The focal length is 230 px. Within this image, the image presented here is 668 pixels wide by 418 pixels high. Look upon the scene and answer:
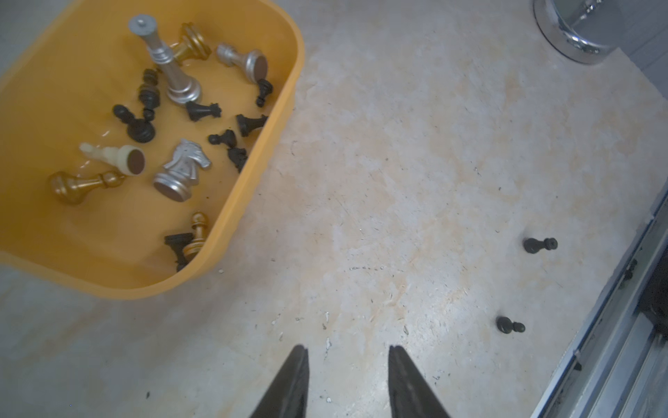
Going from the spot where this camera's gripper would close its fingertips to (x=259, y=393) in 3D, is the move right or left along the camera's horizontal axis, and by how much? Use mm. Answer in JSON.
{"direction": "left", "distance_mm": 66}

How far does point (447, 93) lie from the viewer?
11.95 inches

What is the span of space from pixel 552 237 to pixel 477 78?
0.215 metres

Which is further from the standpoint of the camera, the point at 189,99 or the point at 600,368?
the point at 600,368

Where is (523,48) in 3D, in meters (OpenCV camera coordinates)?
(0.276, -0.237, 0.351)

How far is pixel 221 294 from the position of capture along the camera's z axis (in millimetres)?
203

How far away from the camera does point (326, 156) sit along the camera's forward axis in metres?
0.251

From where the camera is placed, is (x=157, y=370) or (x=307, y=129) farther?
(x=307, y=129)

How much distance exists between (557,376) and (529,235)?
140mm

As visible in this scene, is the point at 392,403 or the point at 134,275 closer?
the point at 392,403

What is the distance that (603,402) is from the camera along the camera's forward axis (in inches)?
9.61

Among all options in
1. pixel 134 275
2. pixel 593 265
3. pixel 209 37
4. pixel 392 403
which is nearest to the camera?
pixel 392 403

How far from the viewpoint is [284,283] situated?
0.215 m

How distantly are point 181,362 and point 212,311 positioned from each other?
0.132 feet

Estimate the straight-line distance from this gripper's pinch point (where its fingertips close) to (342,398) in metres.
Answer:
0.144

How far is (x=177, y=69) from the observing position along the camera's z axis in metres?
0.206

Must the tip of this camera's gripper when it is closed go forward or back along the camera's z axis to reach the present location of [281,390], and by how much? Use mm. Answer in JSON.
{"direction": "back", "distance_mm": 26}

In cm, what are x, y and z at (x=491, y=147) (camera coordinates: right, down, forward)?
(19.2, -8.3, 29.6)

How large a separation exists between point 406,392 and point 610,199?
43.2 cm

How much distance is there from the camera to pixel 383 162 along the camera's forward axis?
263 mm

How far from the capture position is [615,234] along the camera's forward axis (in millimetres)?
304

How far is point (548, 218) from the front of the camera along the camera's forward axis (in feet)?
0.945

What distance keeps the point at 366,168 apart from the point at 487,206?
0.494ft

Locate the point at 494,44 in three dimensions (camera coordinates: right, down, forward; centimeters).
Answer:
(22.6, -23.6, 34.1)

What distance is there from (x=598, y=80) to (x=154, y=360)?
661 millimetres

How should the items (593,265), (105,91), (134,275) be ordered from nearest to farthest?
(134,275)
(105,91)
(593,265)

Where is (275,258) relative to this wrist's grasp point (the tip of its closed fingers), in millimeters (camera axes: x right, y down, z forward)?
(-60, -14, 123)
